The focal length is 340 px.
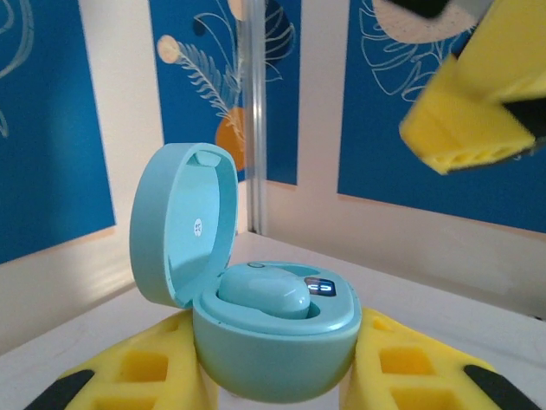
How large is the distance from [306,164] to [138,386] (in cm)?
80.0

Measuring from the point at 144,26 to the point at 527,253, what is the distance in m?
0.804

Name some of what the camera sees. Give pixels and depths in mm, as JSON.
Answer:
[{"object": "lid", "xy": [182, 223], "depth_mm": 91}, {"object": "case", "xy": [273, 348], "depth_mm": 62}, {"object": "small lit display", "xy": [322, 288], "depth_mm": 88}]

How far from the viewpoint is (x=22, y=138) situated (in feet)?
1.591

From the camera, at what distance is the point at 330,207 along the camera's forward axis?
833 mm

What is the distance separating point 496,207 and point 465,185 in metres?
0.066

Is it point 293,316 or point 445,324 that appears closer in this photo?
point 293,316

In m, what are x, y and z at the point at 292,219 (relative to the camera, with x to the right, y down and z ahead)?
(0.051, 0.039, 0.913)

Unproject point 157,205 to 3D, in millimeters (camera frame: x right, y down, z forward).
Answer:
(-22, 0, 64)

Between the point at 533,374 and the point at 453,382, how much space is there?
54.8cm

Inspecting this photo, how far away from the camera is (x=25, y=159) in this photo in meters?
0.492

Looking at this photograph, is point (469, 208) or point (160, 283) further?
point (469, 208)

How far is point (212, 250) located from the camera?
10.9cm

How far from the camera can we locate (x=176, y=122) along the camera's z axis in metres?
0.699

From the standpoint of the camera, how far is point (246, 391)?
0.066 metres

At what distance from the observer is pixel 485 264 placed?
661mm

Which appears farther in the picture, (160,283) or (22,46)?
(22,46)

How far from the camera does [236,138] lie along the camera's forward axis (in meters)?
0.860
